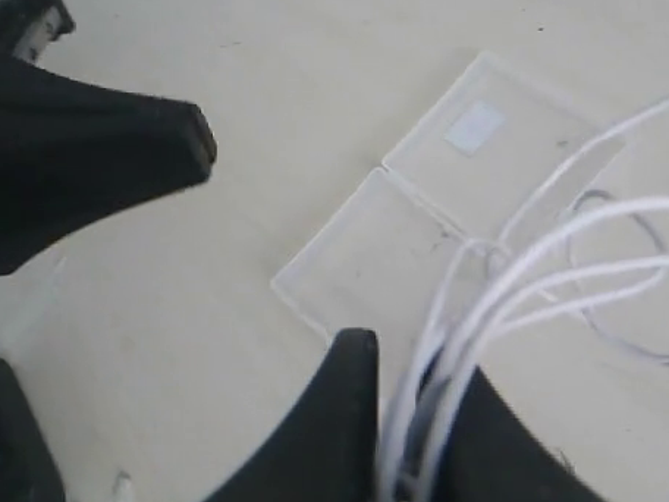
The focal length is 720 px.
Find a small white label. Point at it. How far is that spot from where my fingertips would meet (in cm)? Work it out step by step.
Where the fingertips would meet: at (390, 374), depth ≈ 12.0 cm
Small white label: at (481, 121), depth ≈ 42.2 cm
Ahead = object depth - fingertip depth = 42.2 - 12.0 = 30.2 cm
Right of the fingertips ≈ 5.2 cm
Down from the fingertips ≈ -6.7 cm
Distance = √(ahead² + right² + down²) = √(30.2² + 5.2² + (-6.7)²) = 31.4 cm
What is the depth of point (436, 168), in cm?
42.1
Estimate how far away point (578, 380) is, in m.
0.335
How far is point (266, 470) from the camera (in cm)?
7.7
